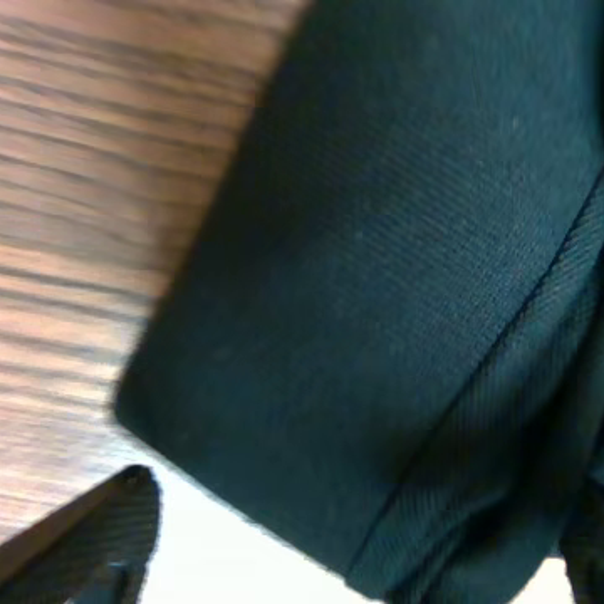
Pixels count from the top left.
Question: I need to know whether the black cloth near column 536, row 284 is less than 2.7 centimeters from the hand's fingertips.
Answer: no

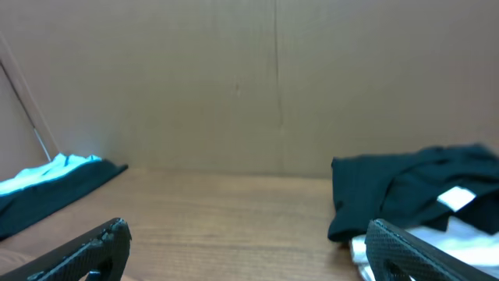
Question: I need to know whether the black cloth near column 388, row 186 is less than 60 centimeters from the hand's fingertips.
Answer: yes

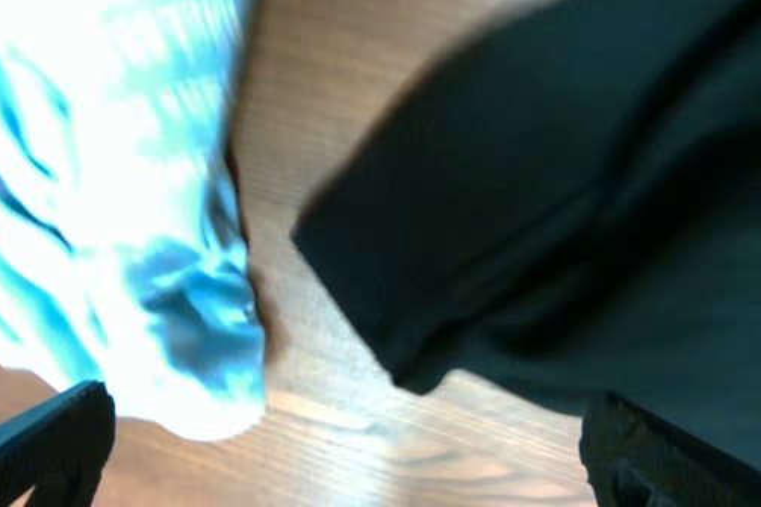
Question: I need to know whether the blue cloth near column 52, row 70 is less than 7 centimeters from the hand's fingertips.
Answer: no

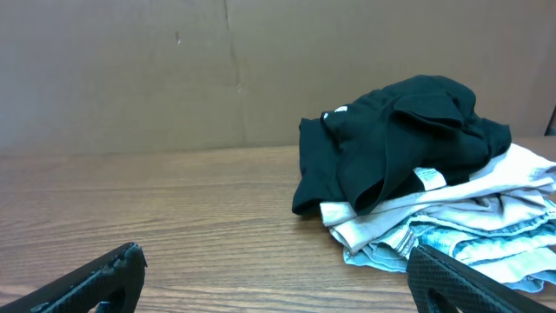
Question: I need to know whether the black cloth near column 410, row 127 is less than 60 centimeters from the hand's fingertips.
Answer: yes

